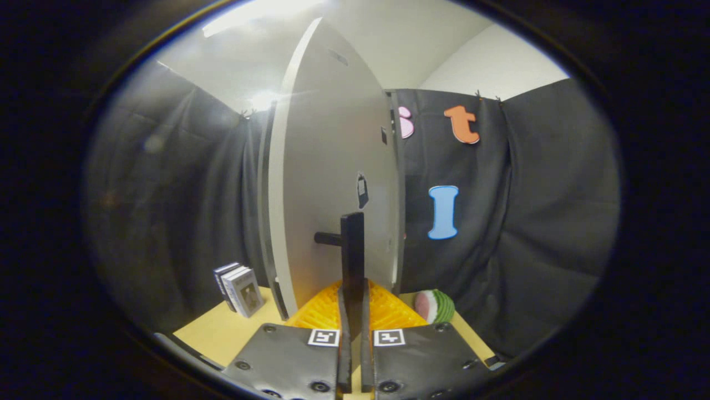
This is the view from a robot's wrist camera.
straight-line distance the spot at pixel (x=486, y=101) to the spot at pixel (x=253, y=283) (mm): 1631
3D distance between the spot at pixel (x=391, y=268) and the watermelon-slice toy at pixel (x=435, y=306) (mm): 358
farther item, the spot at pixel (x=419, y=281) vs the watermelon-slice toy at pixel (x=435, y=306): spot at pixel (x=419, y=281)
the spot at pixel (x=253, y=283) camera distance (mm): 617
